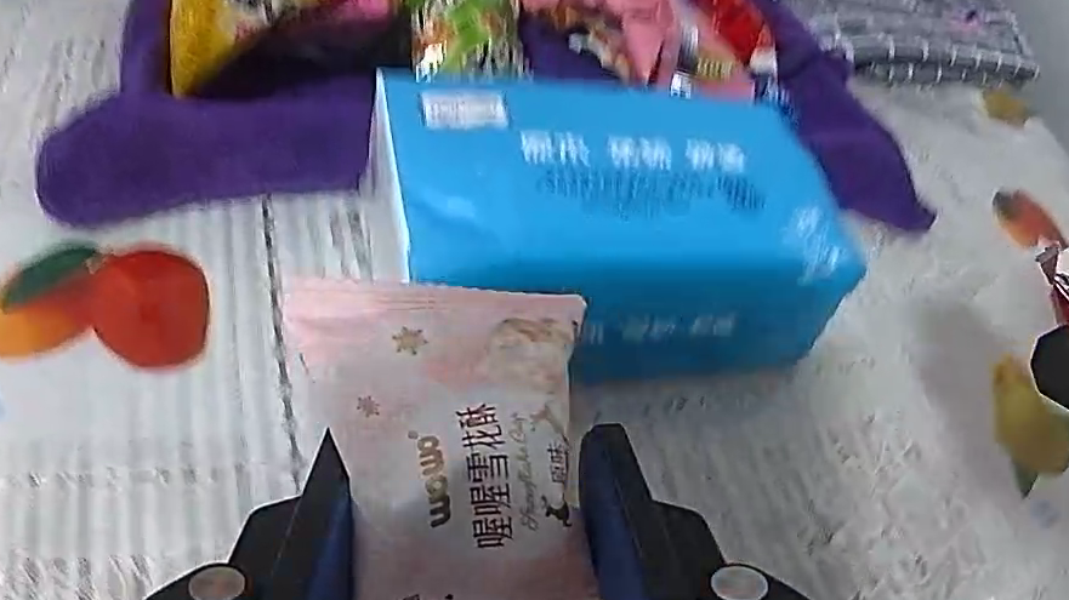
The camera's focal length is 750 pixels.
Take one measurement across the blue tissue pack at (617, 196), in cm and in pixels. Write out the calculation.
Actual size ≈ 9.8 cm
Opposite edges: (607, 379), (623, 88)
Size in pixels = √((623 - 607)² + (379 - 88)²) = 291 px
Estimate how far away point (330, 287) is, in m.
0.122
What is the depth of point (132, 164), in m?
0.239
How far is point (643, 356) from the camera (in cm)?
23.3
